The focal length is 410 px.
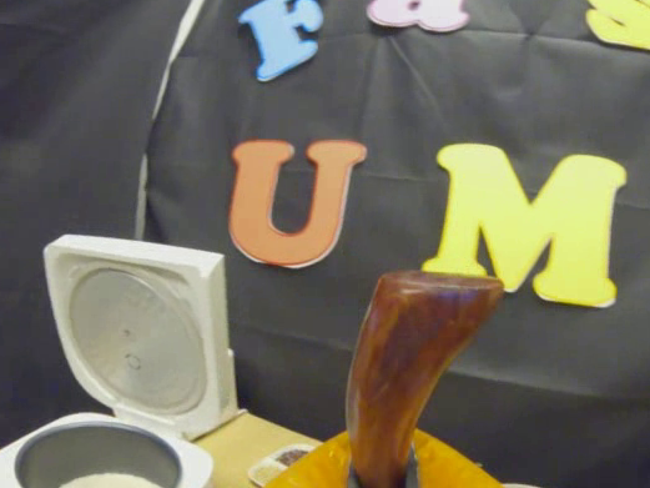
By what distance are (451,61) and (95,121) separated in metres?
0.803

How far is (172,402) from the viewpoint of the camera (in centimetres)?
35.7

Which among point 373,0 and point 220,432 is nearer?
point 220,432

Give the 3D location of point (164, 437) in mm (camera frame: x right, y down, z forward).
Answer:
(-183, 229, 364)

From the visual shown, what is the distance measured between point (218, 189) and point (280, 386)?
0.496 meters

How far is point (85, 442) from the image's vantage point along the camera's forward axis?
33.7 cm

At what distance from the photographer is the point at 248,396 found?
2.627 feet

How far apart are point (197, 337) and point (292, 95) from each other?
683 millimetres

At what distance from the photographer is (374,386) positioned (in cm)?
8.6

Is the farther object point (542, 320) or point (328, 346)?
point (328, 346)

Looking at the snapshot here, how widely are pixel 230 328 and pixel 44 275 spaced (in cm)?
47.2

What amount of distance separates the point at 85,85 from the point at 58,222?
0.372m

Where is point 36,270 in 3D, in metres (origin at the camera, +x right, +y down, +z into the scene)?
(-0.664, 0.048, 0.738)

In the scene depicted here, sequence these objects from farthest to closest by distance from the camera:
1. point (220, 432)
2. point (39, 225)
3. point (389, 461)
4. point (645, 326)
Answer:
1. point (39, 225)
2. point (220, 432)
3. point (645, 326)
4. point (389, 461)

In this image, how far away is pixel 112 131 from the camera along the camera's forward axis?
0.842 m

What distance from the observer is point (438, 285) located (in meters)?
0.084

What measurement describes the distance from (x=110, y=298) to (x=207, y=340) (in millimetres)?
114

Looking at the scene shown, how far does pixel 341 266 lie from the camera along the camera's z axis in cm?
75.2

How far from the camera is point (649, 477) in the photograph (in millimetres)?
439

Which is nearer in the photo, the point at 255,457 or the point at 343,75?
the point at 255,457

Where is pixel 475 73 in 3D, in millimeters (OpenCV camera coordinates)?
(276, -381, 673)

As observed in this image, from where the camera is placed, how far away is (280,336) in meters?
0.784

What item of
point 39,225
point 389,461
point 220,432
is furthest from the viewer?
point 39,225
